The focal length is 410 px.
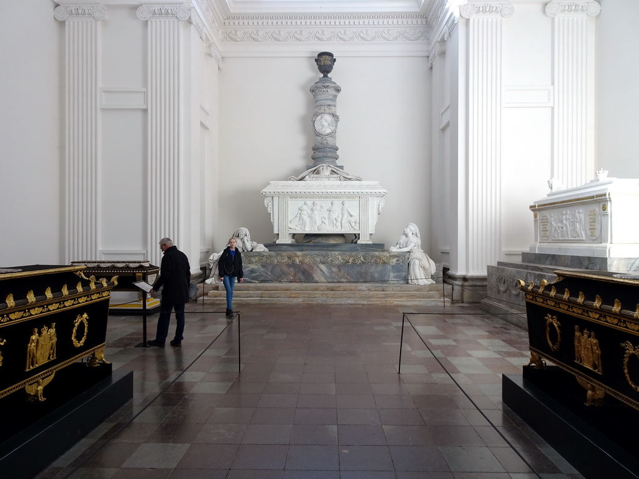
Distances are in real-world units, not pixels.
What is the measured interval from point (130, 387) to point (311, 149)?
32.8 feet

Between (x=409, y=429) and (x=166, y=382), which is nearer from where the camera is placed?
(x=409, y=429)

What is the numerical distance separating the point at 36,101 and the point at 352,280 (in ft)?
25.9

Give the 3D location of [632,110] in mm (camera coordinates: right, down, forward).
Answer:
(6493, -2673, 8406)

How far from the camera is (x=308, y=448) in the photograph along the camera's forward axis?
111 inches

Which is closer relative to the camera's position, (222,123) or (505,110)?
(505,110)

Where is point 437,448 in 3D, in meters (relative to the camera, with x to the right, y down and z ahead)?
(0.83, 1.47, 2.84)

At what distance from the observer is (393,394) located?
3811 millimetres

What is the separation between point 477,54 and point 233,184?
7.65 metres

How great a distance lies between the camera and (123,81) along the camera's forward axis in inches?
371

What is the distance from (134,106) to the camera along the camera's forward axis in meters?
9.38

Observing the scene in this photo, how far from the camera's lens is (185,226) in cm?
947

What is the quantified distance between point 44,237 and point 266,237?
5808mm

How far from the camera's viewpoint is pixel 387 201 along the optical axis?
497 inches

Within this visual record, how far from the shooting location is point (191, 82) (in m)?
9.55

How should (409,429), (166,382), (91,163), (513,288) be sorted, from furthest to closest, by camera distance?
(91,163) → (513,288) → (166,382) → (409,429)

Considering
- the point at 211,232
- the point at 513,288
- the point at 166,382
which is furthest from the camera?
the point at 211,232

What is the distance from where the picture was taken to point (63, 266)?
11.1ft

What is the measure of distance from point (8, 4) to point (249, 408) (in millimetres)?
9029

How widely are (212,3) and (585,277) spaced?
1165 cm

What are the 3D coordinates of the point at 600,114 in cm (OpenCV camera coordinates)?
(650, -289, 937)

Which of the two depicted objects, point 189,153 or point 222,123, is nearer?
point 189,153

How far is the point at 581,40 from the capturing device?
9.48 m
